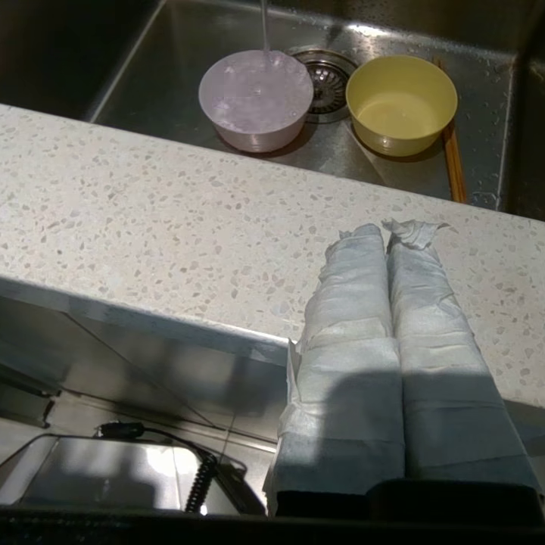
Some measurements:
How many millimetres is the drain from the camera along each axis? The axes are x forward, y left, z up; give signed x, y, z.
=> (597, 5, 251)
